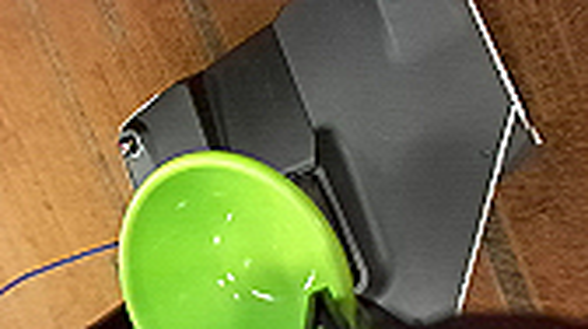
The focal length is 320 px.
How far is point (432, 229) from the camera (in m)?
0.387
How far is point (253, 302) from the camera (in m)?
0.155
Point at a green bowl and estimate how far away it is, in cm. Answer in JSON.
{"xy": [229, 236], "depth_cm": 15.9}
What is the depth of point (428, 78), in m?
0.374
